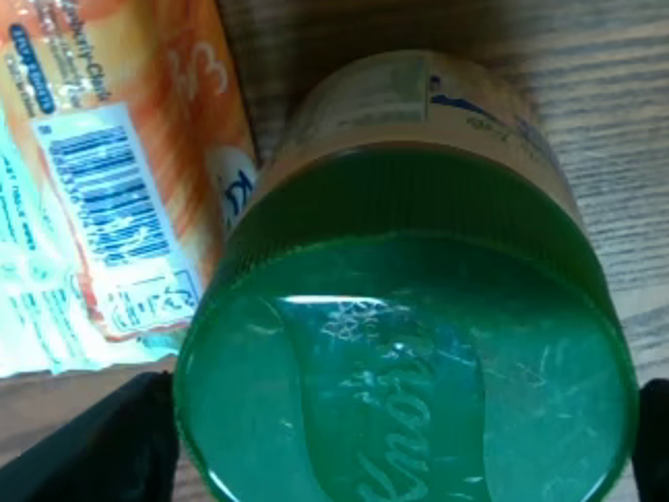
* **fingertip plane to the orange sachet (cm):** 3.0
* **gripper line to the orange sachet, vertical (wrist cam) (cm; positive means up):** +2.7
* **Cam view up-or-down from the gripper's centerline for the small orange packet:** up
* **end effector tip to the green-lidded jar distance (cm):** 0.9
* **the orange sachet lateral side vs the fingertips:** left
